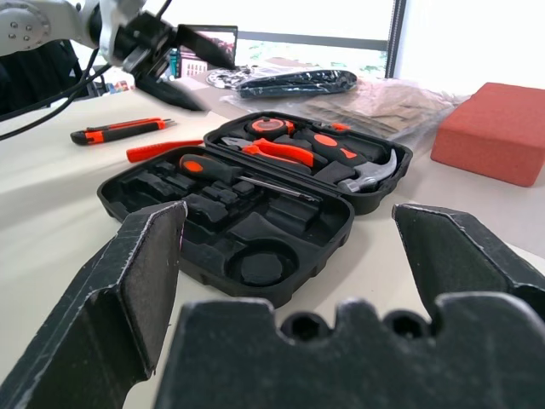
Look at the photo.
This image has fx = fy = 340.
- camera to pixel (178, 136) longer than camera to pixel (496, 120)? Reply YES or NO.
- YES
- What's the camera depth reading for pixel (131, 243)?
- The distance between the lens and pixel (131, 243) is 6.7 cm.
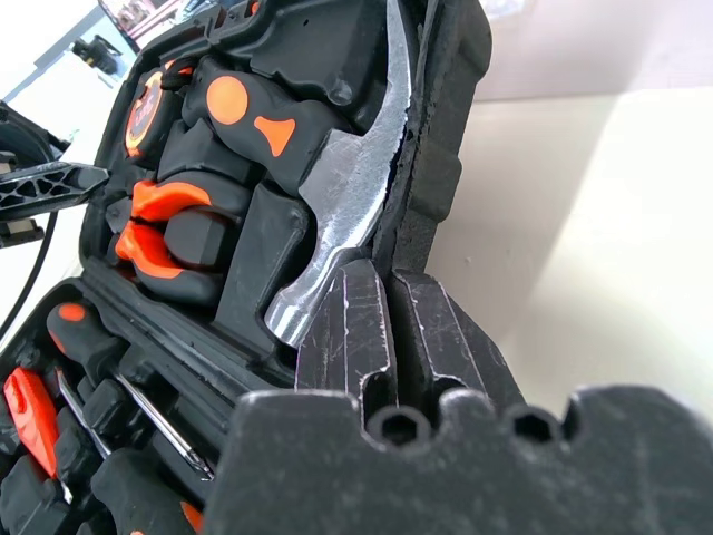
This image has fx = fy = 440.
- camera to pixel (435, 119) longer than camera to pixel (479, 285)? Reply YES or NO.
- NO
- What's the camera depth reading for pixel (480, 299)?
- The distance between the lens and pixel (480, 299) is 13.4 cm.
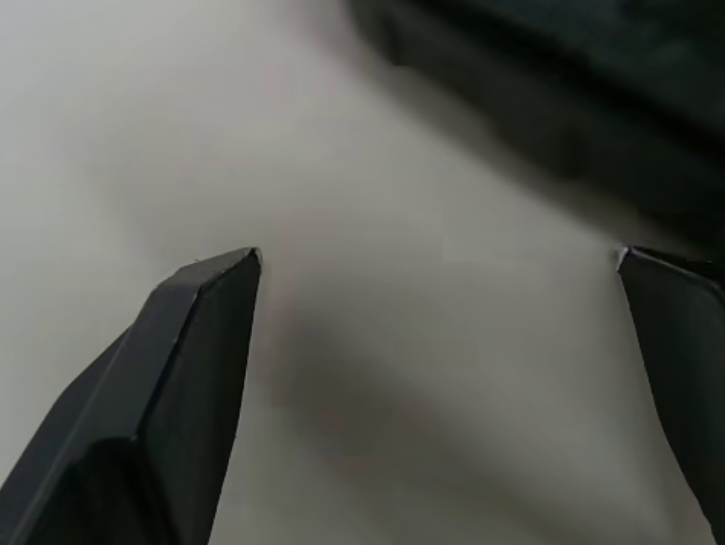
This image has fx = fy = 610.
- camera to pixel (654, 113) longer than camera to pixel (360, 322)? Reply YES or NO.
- NO
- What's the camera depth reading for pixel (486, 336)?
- The distance between the lens and pixel (486, 336) is 9.7 cm.
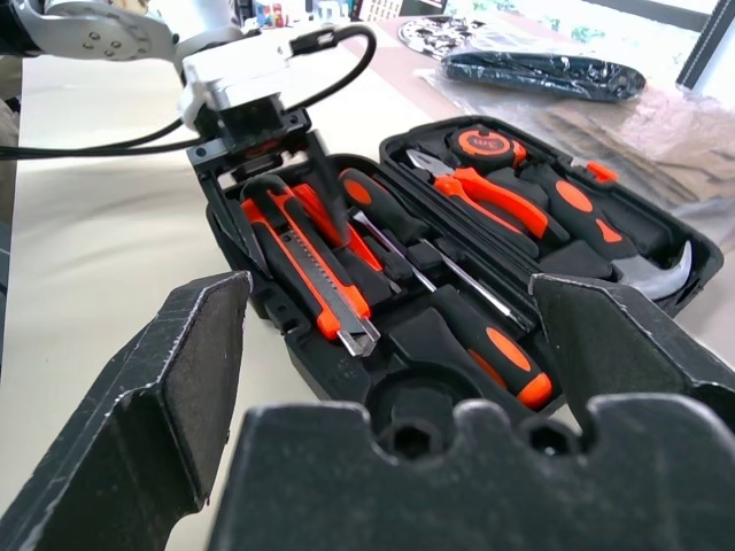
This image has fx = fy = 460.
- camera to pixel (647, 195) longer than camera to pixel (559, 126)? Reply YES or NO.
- NO
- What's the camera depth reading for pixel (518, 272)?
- The distance between the lens and pixel (518, 272) is 28.0 cm.
